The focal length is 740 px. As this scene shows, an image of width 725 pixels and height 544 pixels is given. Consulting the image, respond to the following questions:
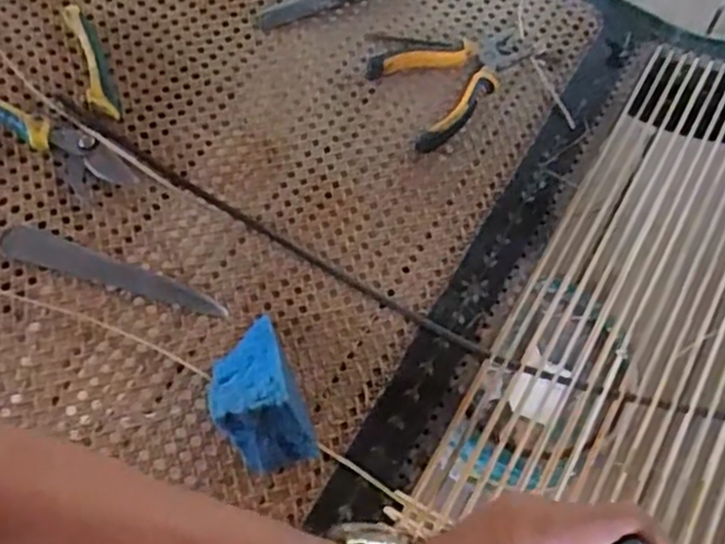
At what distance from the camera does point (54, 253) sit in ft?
1.916

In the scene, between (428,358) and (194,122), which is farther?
(194,122)

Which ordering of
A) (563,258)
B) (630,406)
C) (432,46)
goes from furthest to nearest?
(432,46)
(563,258)
(630,406)

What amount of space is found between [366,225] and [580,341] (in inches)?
7.76

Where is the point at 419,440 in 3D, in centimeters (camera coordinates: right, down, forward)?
(4.3, 12.7, 56.1)

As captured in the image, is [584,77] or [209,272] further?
[584,77]

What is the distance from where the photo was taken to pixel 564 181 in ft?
2.199

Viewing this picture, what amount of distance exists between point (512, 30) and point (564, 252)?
0.238 metres

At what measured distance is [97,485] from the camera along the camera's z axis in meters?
0.337

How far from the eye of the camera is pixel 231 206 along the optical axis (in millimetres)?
616

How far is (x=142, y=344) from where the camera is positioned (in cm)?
56.5

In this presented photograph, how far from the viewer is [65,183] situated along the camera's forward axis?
0.608 meters

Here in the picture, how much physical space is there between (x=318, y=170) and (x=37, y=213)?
0.231m

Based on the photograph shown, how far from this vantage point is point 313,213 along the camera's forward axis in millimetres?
627

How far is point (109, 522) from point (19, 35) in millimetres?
503

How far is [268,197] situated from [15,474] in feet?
1.112

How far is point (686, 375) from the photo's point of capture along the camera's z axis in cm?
54.0

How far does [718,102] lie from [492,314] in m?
0.323

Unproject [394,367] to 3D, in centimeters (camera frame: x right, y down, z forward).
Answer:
(2.5, 7.4, 58.0)

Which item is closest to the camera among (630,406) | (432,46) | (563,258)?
(630,406)

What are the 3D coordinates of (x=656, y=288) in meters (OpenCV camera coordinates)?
(0.237, 0.013, 0.600)

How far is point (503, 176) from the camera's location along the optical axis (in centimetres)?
66.3

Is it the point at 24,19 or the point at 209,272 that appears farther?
the point at 24,19
